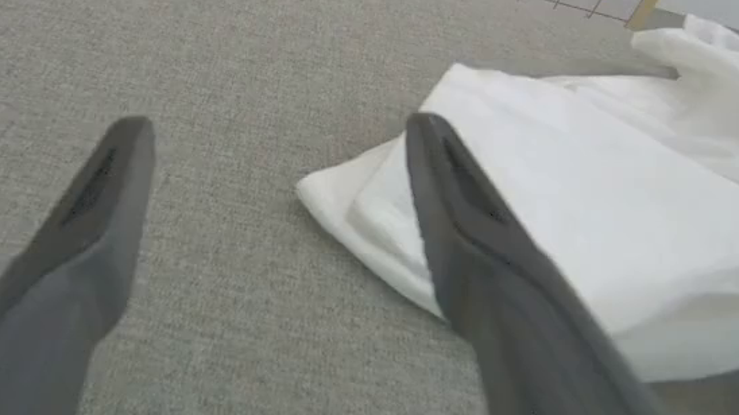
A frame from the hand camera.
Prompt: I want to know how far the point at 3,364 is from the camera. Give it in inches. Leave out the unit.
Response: 2.5

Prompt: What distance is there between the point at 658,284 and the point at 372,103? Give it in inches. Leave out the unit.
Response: 4.2

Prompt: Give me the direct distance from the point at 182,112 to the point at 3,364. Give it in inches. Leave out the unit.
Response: 6.0

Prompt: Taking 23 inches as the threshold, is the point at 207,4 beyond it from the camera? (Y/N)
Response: N

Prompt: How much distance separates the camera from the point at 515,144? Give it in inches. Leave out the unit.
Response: 7.6

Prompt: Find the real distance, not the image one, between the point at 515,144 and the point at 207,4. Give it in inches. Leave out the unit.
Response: 5.5

